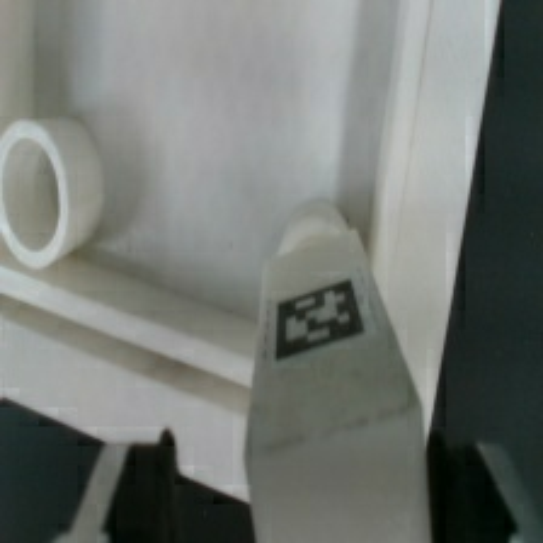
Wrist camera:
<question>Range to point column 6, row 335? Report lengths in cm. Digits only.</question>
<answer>15.9</answer>
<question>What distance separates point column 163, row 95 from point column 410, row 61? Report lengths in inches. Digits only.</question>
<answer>4.0</answer>
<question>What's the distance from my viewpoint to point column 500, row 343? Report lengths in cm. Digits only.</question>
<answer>16.1</answer>
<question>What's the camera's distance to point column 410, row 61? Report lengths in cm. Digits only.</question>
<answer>12.7</answer>
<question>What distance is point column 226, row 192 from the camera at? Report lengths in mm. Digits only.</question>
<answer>168</answer>
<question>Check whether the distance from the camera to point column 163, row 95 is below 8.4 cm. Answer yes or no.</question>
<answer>no</answer>
